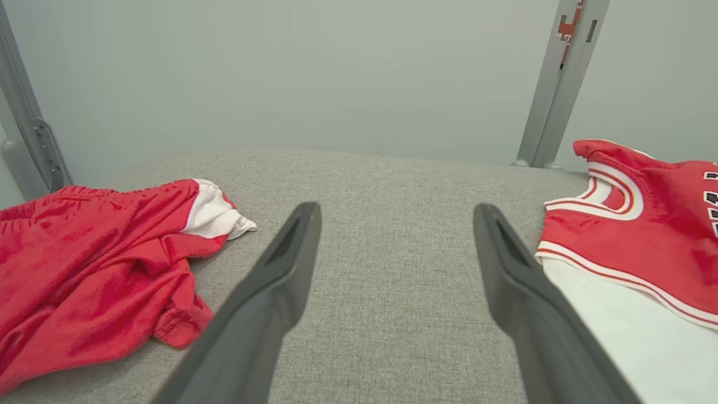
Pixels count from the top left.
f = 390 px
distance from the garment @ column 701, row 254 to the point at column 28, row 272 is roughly 44.9 centimetres
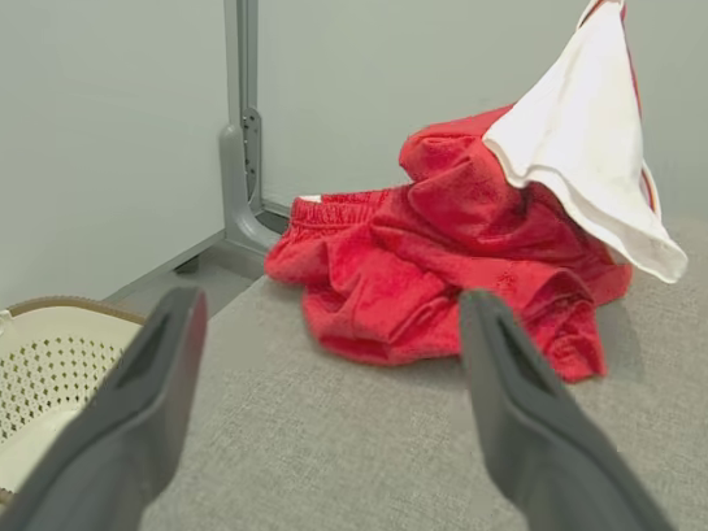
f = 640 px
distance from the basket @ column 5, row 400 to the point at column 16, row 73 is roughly 35.3 centimetres
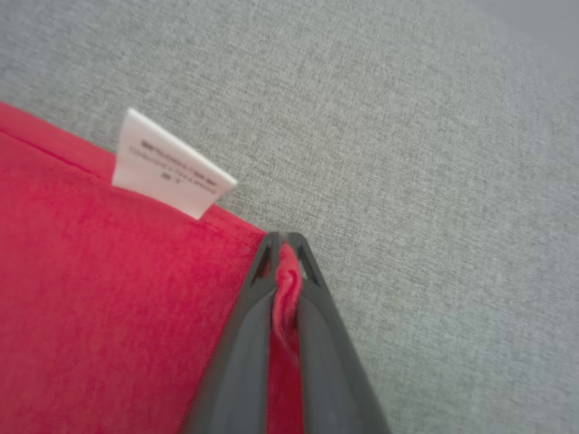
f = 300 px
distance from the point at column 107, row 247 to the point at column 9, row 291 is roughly 2.6 centimetres
